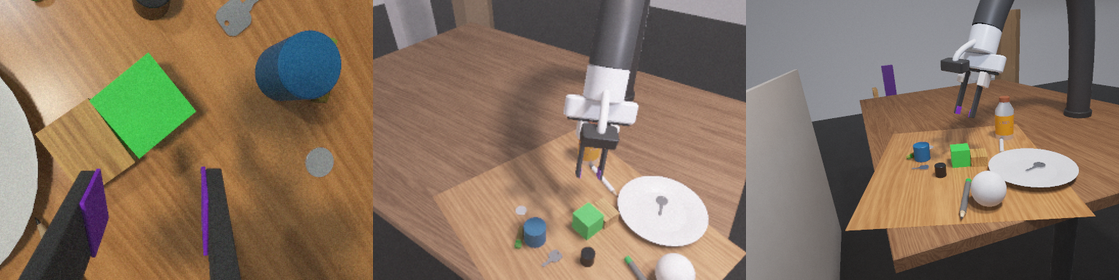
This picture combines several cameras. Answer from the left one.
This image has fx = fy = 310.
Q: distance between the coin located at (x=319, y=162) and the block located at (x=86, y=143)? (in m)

Around 0.181 metres

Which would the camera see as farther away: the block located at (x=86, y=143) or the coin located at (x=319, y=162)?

The coin

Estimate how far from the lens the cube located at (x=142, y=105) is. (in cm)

Around 18.4 centimetres

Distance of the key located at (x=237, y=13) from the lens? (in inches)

Around 9.0 inches

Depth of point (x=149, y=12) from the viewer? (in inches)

Around 8.1 inches

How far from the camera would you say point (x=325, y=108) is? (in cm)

Around 24.8 centimetres

